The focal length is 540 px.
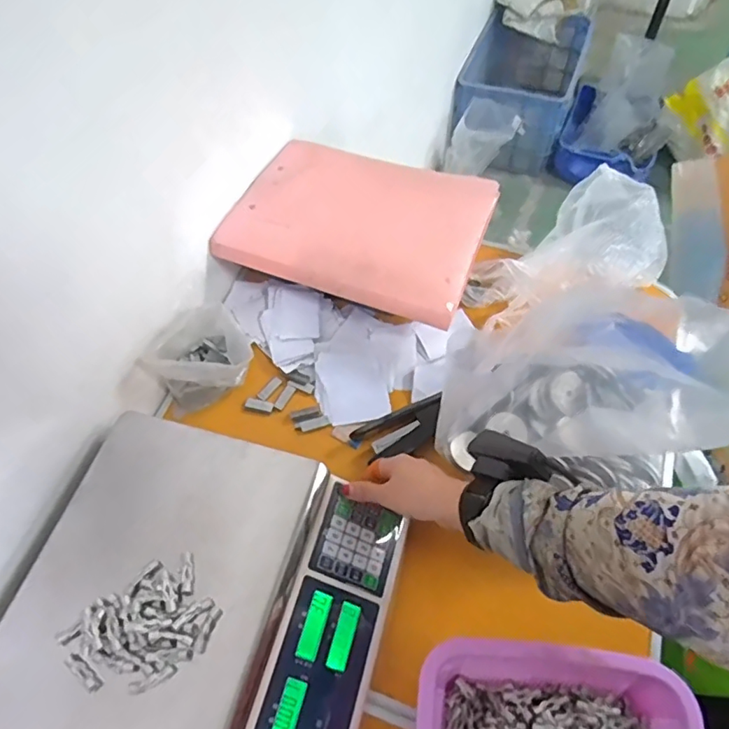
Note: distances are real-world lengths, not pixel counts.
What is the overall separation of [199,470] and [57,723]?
0.717 ft

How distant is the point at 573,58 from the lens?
7.044ft

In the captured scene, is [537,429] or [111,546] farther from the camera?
[537,429]

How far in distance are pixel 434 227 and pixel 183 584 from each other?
1.651 feet

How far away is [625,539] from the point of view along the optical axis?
1.119 feet

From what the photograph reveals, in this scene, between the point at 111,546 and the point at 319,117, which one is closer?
the point at 111,546

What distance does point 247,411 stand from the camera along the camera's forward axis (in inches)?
26.46

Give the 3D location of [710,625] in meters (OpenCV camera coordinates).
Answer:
(0.192, 0.145, 0.302)

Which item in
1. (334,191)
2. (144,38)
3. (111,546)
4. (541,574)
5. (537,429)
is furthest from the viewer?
(144,38)

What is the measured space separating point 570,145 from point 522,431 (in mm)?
1657

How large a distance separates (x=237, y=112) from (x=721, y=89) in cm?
149.9

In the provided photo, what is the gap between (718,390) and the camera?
0.724m

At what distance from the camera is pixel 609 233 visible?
655 mm

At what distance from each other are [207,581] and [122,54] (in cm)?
144.5

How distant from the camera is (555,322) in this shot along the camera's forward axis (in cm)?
68.7

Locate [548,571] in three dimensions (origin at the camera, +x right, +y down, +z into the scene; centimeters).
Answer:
(13.6, 15.3, 40.2)

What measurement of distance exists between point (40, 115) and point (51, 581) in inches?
49.84

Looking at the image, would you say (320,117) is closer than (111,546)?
No

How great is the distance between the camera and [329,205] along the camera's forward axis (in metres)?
0.726

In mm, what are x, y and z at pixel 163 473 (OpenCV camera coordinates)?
(-195, 106, 527)

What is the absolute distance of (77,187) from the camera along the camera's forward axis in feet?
4.635

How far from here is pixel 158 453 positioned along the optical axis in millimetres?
537

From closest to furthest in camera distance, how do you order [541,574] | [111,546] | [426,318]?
[541,574]
[111,546]
[426,318]
